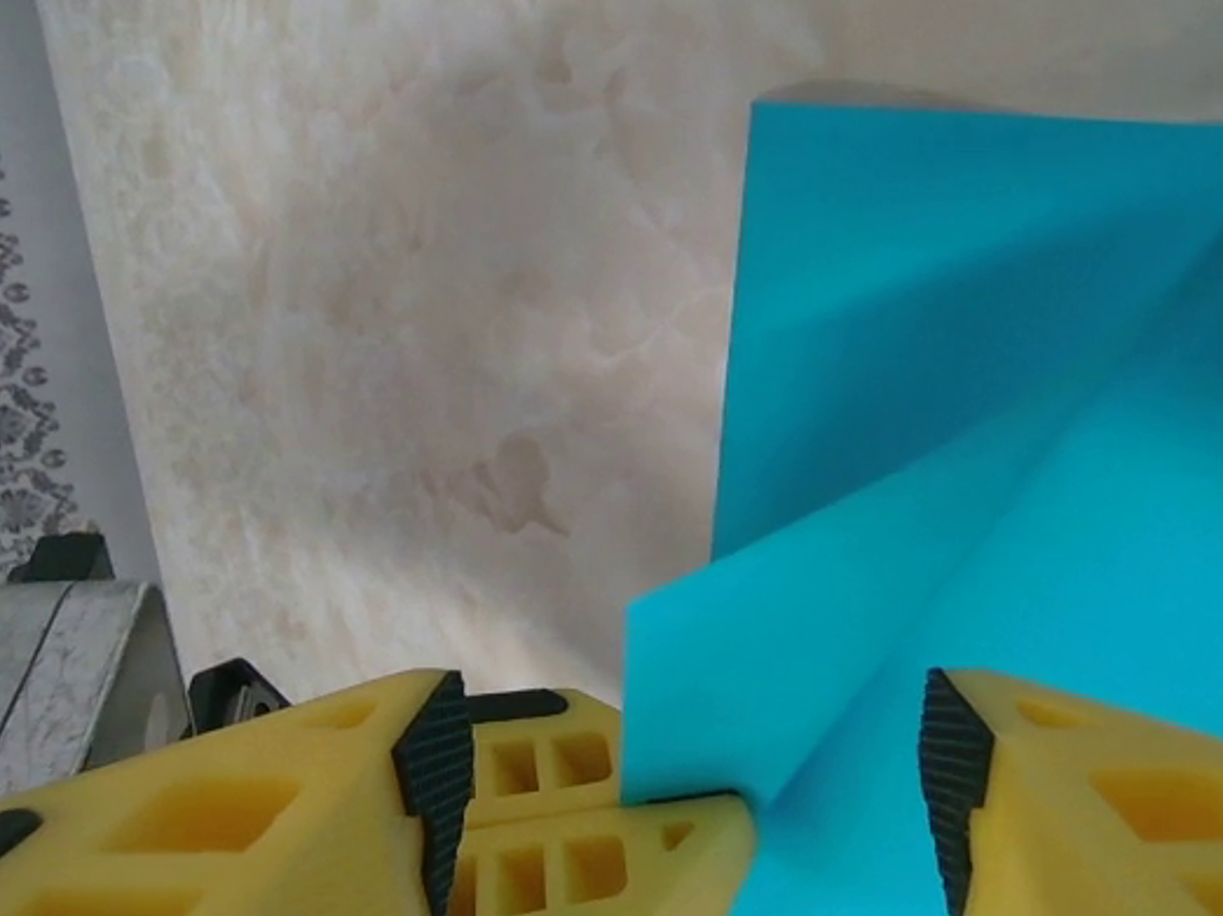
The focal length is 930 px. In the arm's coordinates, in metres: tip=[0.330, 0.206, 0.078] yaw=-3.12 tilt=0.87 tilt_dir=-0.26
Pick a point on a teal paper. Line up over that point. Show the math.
Teal paper: at (1048, 361)
Spot straight below the gripper: (1030, 536)
Gap right in the image ≈ 0.000 m
Gap up in the image ≈ 0.026 m
Image right, in the arm's axes = (cos(yaw), sin(yaw)) = (cos(-3.12), sin(-3.12)) = (-1.000, -0.022)
Image up, in the arm's axes = (-sin(yaw), cos(yaw)) = (0.022, -1.000)
Move = gap right · image right + gap up · image up = 0.000 · (-1.000, -0.022) + 0.026 · (0.022, -1.000) = (0.001, -0.026) m
Target = tip + move = (0.330, 0.206) + (0.001, -0.026) = (0.331, 0.180) m
Distance to move = √(0.001² + (-0.026)²) = 0.026 m
Lined up before moving (within 0.02 m)? 0.026 ≥ 0.02, so no
